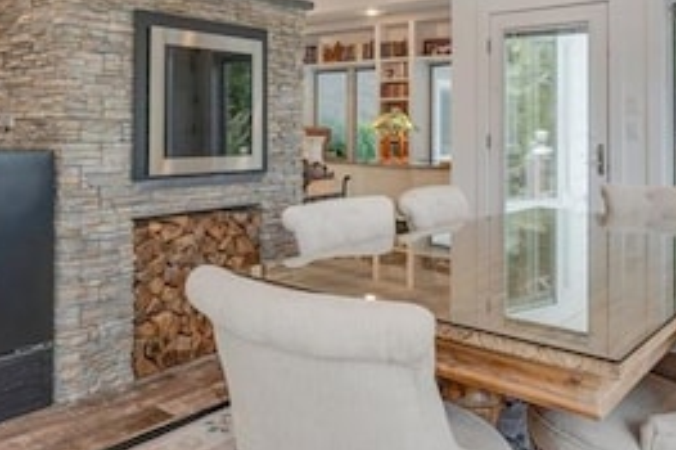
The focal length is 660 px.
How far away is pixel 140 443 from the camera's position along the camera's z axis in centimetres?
268

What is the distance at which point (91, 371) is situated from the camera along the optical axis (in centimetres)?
311

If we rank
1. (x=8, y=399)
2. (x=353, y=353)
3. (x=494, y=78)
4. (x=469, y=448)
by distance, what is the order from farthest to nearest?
(x=494, y=78), (x=8, y=399), (x=469, y=448), (x=353, y=353)

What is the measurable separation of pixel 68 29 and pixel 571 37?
3893 mm

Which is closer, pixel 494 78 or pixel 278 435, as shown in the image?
pixel 278 435

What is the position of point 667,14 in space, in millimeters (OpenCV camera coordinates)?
(2273, -1519, 4793)

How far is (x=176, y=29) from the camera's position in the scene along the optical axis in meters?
3.19

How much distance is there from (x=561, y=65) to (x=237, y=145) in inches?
114

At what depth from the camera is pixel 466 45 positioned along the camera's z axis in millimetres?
5537

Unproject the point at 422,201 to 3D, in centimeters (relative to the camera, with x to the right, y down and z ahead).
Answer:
(39, -14, 330)

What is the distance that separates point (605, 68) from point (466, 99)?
3.46 ft

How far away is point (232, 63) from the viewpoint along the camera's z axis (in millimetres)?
3553

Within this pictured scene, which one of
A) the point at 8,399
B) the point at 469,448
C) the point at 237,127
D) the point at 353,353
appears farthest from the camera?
the point at 237,127

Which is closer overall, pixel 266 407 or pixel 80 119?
pixel 266 407

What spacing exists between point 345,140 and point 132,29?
5.96 meters

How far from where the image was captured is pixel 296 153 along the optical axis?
4.04 metres

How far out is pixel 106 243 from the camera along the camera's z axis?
10.1 ft

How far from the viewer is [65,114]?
282 centimetres

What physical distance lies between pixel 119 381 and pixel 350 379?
2.30m

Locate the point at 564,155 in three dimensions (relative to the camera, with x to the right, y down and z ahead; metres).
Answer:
(1.71, -0.59, 5.37)

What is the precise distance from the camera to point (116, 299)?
3171 millimetres

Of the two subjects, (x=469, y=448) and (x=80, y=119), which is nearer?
(x=469, y=448)

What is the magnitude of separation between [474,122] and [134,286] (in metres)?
3.32
